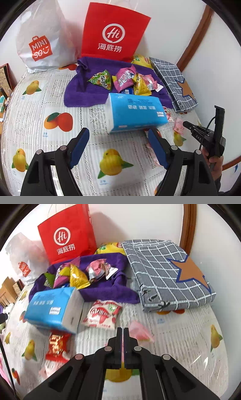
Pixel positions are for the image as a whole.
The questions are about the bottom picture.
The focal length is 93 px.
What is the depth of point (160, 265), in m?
0.26
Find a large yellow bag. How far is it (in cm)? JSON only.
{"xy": [110, 248], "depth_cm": 32.8}
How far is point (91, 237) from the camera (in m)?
0.29
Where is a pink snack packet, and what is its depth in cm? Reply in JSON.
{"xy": [140, 331], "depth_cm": 16.4}
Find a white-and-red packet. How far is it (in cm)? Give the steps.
Location: (102, 314)
Edges: (89, 310), (116, 318)
Apparent span = √((116 − 89)² + (318 − 310)²) = 28 px
Real span ≈ 5.6 cm
Depth = focal length × real span / apparent span = 93 × 5.6 / 28 = 18.6 cm
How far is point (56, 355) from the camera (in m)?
0.12
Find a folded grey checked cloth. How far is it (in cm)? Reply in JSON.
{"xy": [165, 270], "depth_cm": 25.0}
